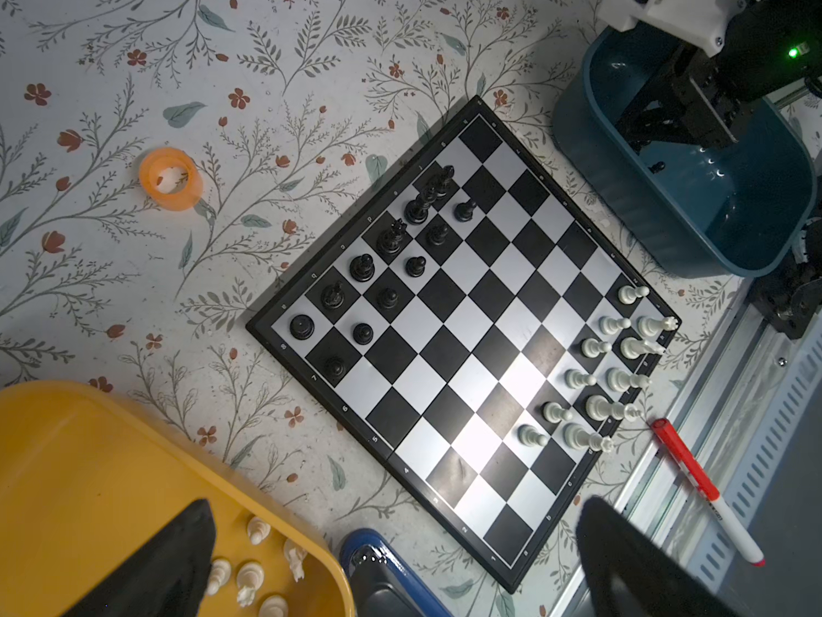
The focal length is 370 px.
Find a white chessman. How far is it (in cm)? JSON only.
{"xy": [580, 439], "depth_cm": 30.5}
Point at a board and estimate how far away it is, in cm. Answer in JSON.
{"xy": [463, 363], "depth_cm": 30.5}
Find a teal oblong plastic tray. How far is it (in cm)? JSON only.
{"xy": [716, 214], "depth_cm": 40.2}
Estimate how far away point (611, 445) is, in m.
0.280
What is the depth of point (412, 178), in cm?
31.7
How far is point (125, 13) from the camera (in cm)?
30.0
